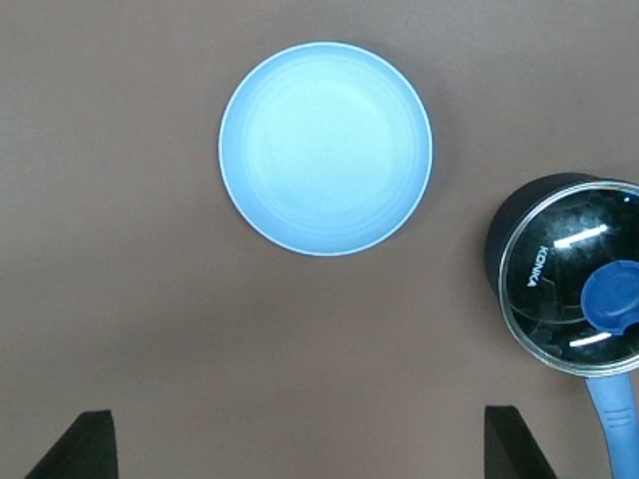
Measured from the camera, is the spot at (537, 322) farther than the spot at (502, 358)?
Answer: nope
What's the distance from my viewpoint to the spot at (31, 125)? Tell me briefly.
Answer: 61.0cm from the camera.
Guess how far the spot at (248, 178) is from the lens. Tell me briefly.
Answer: The spot at (248, 178) sits about 60.2cm away.
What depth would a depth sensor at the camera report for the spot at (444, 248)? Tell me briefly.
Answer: I'd estimate 61.3cm.
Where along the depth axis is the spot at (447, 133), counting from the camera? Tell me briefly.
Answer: About 58.7cm.
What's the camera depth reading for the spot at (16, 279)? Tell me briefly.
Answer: Around 64.5cm.
